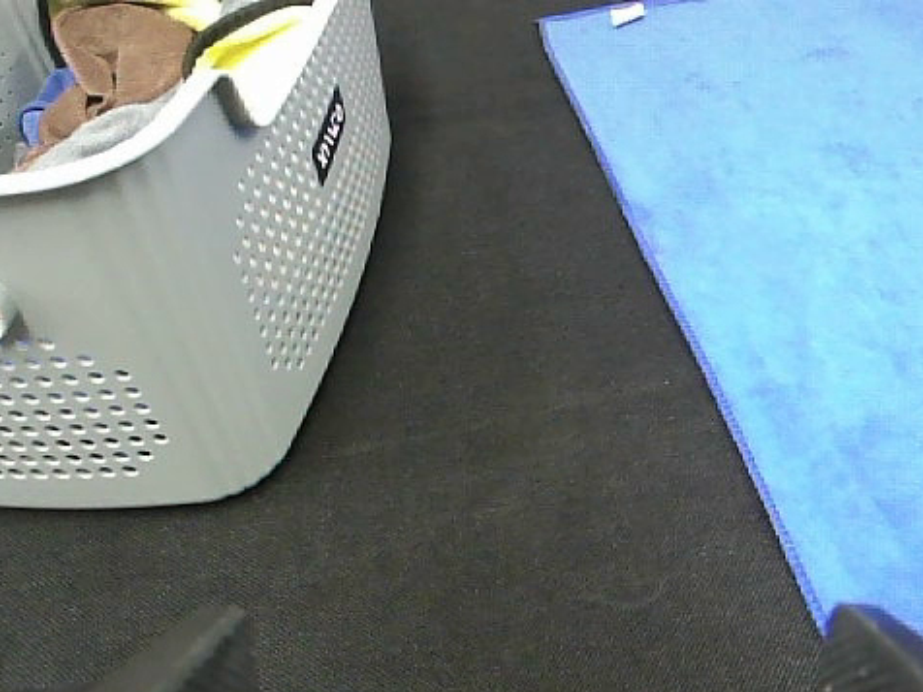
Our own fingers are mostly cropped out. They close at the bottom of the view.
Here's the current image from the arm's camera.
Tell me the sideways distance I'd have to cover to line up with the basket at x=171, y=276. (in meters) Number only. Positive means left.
0.130
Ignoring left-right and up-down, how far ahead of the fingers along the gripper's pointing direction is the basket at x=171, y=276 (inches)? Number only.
9.8
